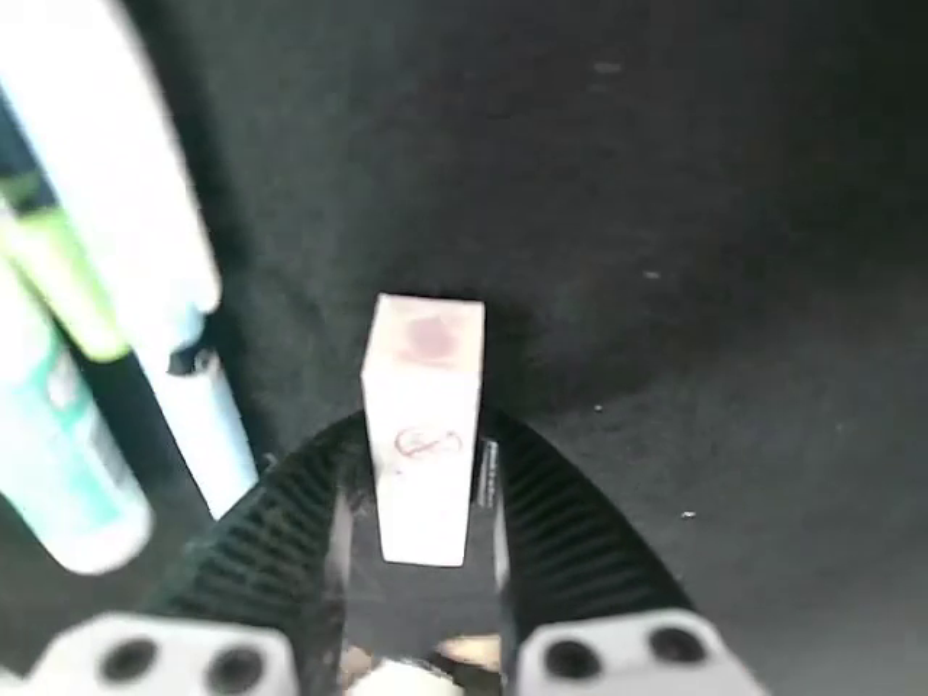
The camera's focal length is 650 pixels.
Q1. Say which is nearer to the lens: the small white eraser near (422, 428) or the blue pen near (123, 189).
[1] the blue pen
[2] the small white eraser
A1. 1

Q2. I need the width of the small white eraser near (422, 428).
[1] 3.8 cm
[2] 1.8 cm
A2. 2

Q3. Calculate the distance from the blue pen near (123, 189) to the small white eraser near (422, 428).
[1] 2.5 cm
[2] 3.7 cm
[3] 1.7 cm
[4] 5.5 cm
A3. 4

